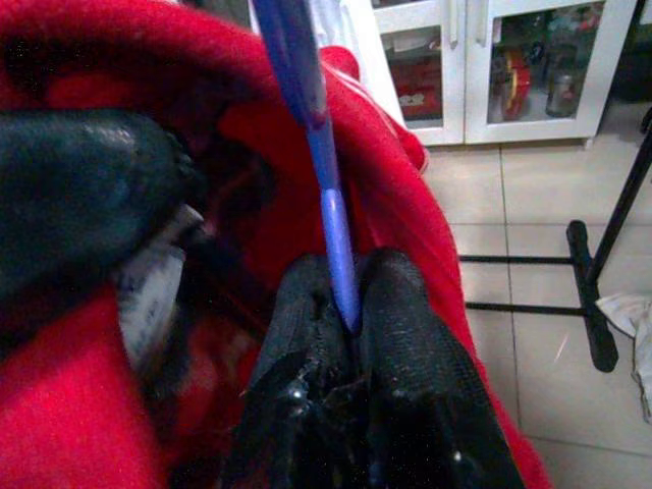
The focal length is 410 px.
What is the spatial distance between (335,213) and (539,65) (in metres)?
1.12

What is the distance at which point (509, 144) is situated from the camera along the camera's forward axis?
1196 millimetres

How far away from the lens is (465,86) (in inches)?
40.71

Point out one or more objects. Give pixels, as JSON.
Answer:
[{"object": "blue hanger", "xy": [305, 112]}]

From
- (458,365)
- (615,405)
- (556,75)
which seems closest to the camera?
(458,365)

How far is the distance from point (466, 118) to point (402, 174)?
1106 millimetres

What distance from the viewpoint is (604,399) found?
73.7cm

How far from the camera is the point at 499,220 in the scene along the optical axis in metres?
1.01

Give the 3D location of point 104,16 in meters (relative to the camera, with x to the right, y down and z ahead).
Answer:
(-0.038, -0.038, 0.068)

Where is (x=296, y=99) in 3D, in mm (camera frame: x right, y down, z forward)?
(-5, -22, 63)

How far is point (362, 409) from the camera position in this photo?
6.1 centimetres

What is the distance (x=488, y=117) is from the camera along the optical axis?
1.11 m

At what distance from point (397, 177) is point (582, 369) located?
2.832ft

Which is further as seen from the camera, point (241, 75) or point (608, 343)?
point (608, 343)

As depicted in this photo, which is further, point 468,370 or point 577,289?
point 577,289

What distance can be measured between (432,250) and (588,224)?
3.336 ft

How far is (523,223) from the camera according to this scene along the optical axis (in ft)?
3.24

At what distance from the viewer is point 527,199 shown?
1.04 meters
